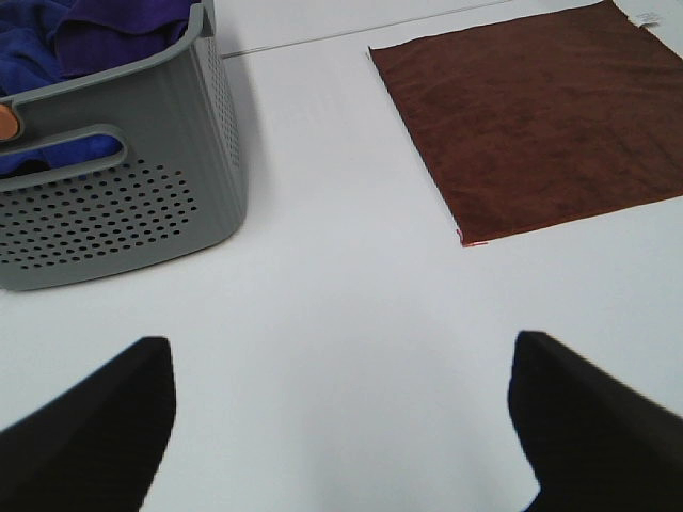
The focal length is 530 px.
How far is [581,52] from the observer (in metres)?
0.618

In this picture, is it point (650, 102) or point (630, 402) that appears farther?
point (650, 102)

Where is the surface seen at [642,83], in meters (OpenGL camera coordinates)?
(0.323, 0.159, -0.567)

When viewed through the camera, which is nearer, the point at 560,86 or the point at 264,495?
the point at 264,495

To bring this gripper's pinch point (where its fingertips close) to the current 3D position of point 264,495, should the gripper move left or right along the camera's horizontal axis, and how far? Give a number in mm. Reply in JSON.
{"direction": "left", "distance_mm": 48}

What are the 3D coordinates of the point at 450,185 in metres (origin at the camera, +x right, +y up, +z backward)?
(0.106, 0.045, -0.499)

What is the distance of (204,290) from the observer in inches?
17.52

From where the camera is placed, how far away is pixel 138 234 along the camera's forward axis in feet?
1.407

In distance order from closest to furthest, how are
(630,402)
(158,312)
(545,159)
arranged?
(630,402)
(158,312)
(545,159)

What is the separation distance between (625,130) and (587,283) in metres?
0.194

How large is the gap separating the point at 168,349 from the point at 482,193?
0.414 metres

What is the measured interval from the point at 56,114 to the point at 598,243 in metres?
0.413

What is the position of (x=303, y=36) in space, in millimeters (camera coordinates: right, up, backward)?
(-48, 260, -702)

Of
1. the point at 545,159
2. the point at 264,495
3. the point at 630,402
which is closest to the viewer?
the point at 630,402

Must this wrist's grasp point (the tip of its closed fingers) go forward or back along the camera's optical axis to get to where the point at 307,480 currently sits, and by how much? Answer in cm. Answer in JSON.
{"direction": "forward", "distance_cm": 21.9}

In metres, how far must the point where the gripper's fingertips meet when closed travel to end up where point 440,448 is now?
0.259

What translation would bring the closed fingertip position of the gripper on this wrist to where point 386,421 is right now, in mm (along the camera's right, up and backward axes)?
(32, -97, -239)

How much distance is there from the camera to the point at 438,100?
1.919 ft

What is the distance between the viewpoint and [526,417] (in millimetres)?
112

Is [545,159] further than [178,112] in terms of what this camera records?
Yes

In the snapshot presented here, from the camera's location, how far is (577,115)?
0.544 m

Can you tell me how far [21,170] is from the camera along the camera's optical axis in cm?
36.6

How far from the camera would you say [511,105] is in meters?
0.566

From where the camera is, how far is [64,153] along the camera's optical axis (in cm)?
35.9

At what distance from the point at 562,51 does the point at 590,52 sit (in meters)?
0.030

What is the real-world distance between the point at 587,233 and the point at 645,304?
2.96 inches

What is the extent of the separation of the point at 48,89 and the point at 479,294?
0.330 meters
